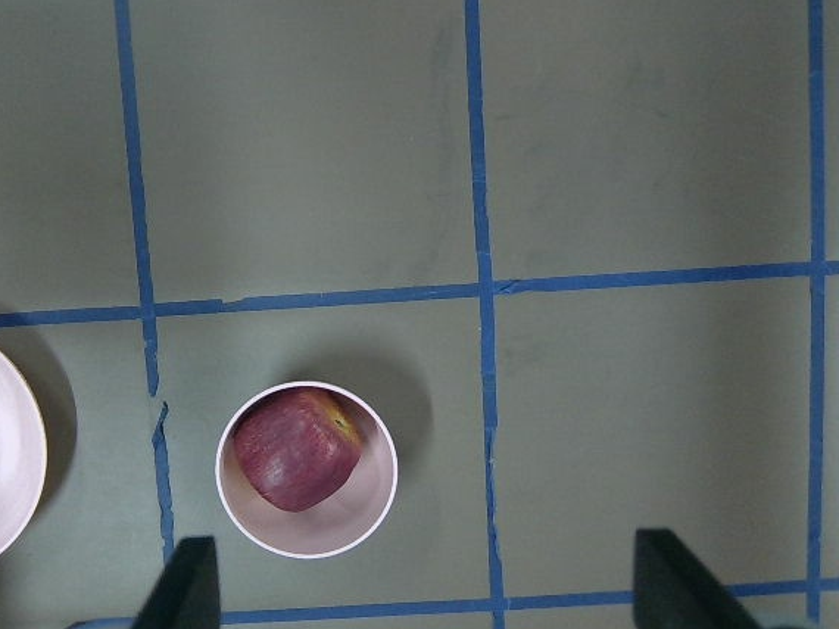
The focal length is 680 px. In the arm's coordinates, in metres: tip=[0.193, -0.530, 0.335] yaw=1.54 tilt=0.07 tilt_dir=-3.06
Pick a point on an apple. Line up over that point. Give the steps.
Apple: pixel (298, 444)
Going straight down, the gripper lands at: (396, 366)
Error right in the picture ≈ -0.068 m
Error up in the picture ≈ -0.046 m
Picture right, in the arm's axes = (cos(yaw), sin(yaw)) = (cos(1.54), sin(1.54)) = (0.031, 1.000)
Picture up, in the arm's axes = (-sin(yaw), cos(yaw)) = (-1.000, 0.031)
Move = error right * picture right + error up * picture up = -0.068 * (0.031, 1.000) + (-0.046) * (-1.000, 0.031) = (0.044, -0.069) m
Goal = tip + move = (0.193, -0.530) + (0.044, -0.069) = (0.237, -0.599) m
Length of the move = sqrt(0.044^2 + (-0.069)^2) = 0.082 m
Lined up to begin with (within 0.02 m)? 0.082 >= 0.02, so no
